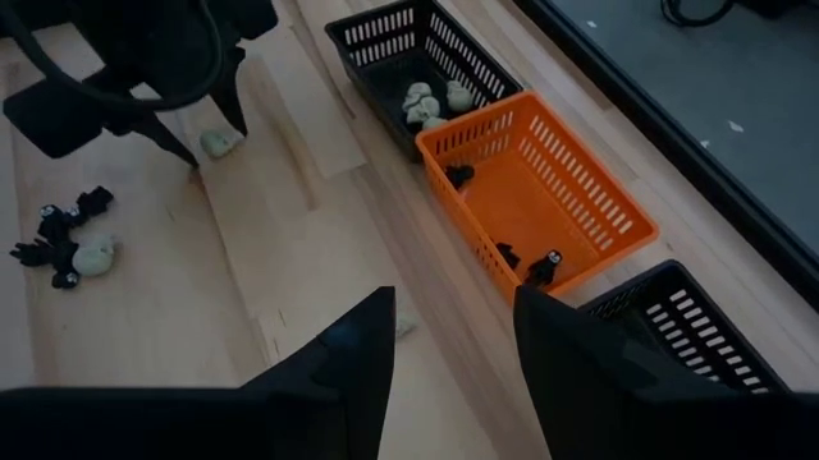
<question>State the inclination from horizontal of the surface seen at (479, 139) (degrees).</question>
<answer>80 degrees</answer>
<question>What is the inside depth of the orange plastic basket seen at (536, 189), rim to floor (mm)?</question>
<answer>56 mm</answer>
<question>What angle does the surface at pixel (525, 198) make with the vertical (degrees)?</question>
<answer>89 degrees</answer>
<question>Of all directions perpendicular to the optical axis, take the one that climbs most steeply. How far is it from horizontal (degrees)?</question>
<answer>29 degrees</answer>
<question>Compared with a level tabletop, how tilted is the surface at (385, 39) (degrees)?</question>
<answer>75 degrees</answer>
